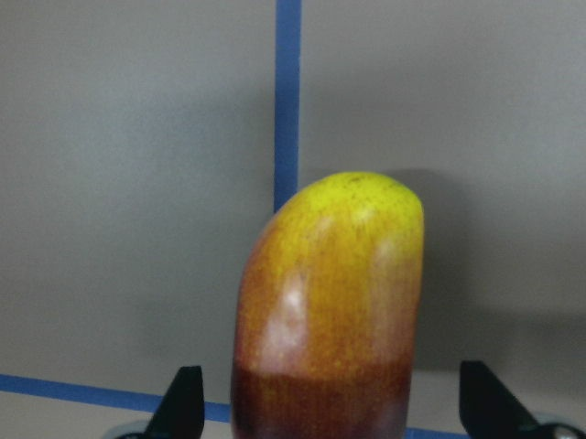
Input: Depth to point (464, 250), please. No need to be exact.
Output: 17cm.
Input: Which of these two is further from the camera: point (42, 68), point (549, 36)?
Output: Point (42, 68) is the more distant one.
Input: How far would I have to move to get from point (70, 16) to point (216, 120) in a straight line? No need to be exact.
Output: ~8cm
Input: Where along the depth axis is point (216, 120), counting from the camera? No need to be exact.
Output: Maybe 17cm.
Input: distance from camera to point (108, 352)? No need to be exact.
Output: It's roughly 20cm from the lens.
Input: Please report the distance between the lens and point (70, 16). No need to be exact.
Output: It's roughly 18cm from the lens.
